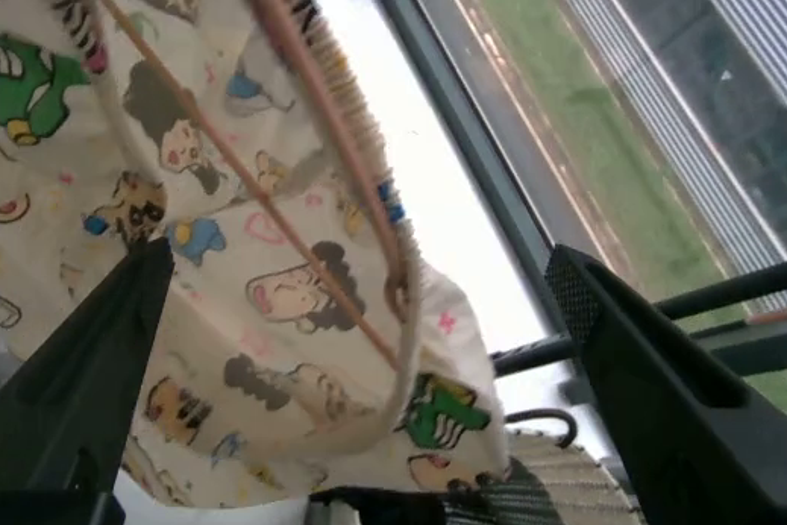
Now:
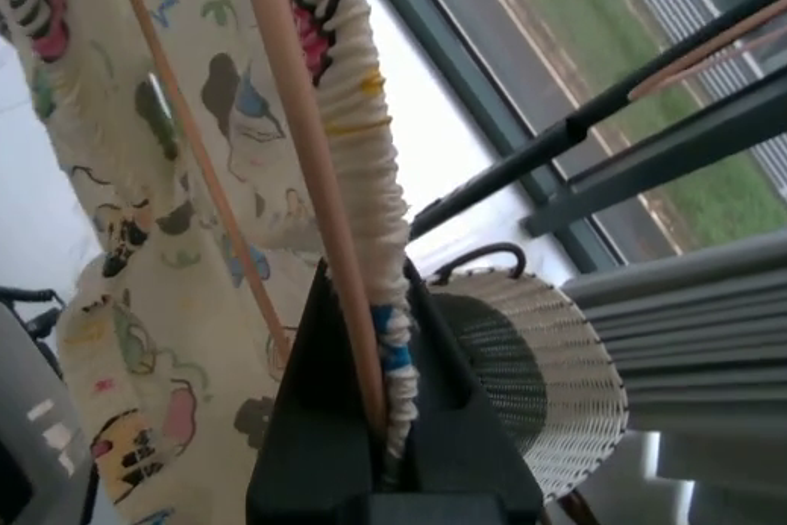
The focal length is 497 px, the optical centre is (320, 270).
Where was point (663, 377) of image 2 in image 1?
out of view
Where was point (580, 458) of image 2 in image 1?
out of view
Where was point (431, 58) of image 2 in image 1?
[495, 213]
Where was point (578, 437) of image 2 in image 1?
out of view
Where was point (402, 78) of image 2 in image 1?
[466, 225]
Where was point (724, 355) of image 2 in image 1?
out of view
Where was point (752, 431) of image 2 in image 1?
out of view
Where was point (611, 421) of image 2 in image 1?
out of view
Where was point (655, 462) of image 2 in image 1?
out of view
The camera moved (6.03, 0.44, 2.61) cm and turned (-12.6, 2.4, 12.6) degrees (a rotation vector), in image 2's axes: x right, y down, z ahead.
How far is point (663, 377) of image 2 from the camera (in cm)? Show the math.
In image 1: out of view, so can't triangulate
Depth ≈ 101.5 cm
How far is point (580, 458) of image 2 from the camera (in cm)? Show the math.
In image 1: out of view, so can't triangulate
Depth ≈ 72.1 cm
